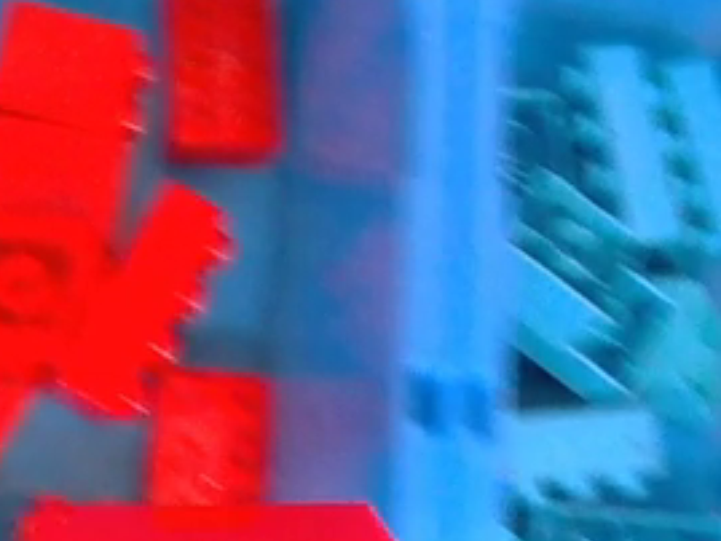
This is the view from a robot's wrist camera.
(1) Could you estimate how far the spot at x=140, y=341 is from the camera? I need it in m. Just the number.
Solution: 0.270
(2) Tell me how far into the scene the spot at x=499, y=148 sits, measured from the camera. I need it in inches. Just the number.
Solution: 9.0
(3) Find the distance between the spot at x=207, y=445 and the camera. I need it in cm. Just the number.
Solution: 28.1
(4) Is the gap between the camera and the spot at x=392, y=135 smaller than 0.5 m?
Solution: Yes.
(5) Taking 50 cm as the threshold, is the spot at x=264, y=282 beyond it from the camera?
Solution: No.
